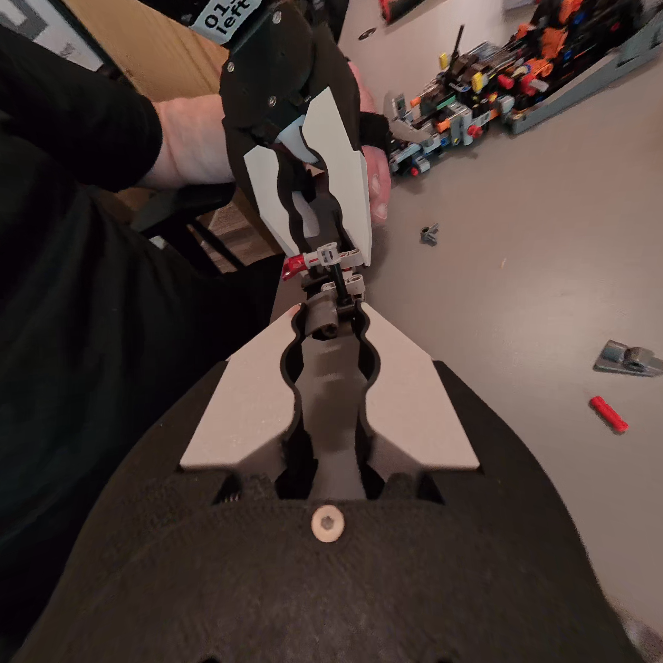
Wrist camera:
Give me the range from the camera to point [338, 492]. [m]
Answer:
0.160 metres from the camera.
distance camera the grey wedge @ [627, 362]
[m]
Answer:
It's roughly 0.129 metres from the lens.
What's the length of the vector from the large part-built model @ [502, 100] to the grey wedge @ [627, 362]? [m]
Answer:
About 0.222 metres.
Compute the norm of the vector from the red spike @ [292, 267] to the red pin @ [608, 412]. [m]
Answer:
My estimate is 0.154 metres.
